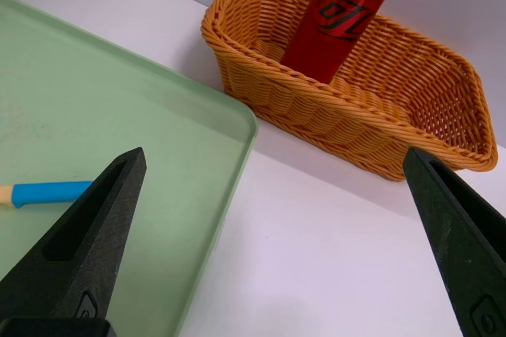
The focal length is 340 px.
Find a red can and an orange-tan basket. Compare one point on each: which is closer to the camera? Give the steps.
Red can: pixel (344, 4), depth ~ 27.5 cm
Orange-tan basket: pixel (400, 101), depth ~ 43.7 cm
Compare the depths: 27.5 < 43.7
Closer: red can
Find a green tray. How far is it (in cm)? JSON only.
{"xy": [35, 100], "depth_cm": 29.3}
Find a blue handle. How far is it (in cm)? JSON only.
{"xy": [47, 192], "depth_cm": 23.5}
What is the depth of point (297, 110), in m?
0.33
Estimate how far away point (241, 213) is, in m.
0.29
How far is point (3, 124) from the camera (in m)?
0.27
